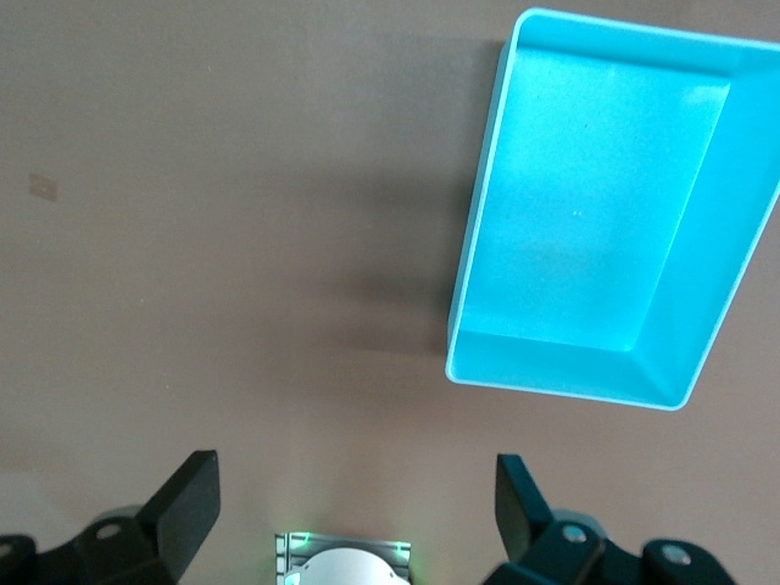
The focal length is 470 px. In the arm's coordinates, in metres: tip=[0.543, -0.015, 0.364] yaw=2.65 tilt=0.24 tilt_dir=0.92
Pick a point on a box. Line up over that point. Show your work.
Box: pixel (551, 366)
Going straight down, the gripper lands at: (391, 232)
Gap right in the picture: about 0.170 m
Gap up in the picture: about -0.131 m
Picture right, in the arm's axes = (cos(yaw), sin(yaw)) = (cos(2.65), sin(2.65)) = (-0.882, 0.472)
Picture up, in the arm's axes = (-sin(yaw), cos(yaw)) = (-0.472, -0.882)
Move = gap right * picture right + gap up * picture up = 0.170 * (-0.882, 0.472) + (-0.131) * (-0.472, -0.882) = (-0.088, 0.196) m
Target = tip + move = (0.543, -0.015) + (-0.088, 0.196) = (0.455, 0.181) m
Length of the move = sqrt((-0.088)^2 + 0.196^2) = 0.215 m
Lined up before moving (within 0.02 m)? 0.215 >= 0.02, so no
